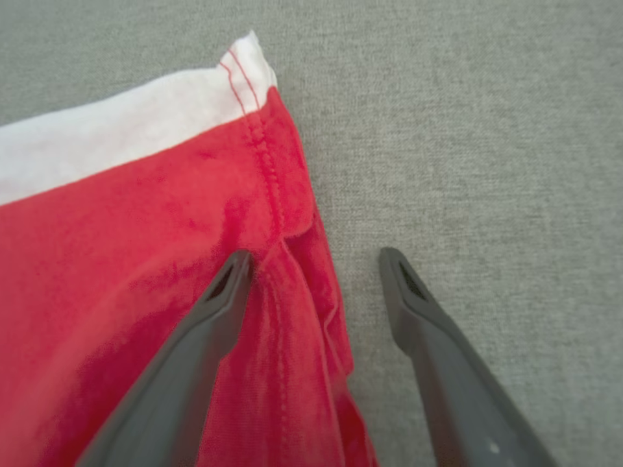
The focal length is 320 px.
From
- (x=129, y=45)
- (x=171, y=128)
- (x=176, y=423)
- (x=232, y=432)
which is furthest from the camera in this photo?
(x=129, y=45)

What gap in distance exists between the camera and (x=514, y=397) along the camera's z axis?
8.8 centimetres

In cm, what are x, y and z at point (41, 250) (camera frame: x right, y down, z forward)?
(-9.9, 0.6, 11.2)

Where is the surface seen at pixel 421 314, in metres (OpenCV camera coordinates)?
(0.027, 0.020, 0.079)

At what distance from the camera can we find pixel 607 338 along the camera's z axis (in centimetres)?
9.0

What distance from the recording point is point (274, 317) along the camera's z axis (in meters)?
0.095

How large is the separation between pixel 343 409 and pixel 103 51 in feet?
0.592

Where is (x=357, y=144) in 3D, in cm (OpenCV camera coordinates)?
(1.6, -3.2, 11.4)

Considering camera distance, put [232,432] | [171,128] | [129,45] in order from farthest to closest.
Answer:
[129,45], [171,128], [232,432]

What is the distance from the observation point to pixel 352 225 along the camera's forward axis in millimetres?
105

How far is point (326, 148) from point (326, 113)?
0.015 meters

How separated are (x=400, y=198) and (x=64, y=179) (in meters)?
0.126

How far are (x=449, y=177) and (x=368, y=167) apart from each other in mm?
27

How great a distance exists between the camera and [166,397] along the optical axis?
0.195 feet

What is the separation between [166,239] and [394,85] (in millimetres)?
100

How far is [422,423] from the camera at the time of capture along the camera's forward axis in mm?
88

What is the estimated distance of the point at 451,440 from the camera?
2.32 inches

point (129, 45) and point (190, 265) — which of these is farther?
point (129, 45)

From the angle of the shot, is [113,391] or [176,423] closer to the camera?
[176,423]

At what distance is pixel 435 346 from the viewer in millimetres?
71

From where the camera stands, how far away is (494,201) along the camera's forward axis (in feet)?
0.339

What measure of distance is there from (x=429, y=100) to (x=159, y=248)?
0.357 feet
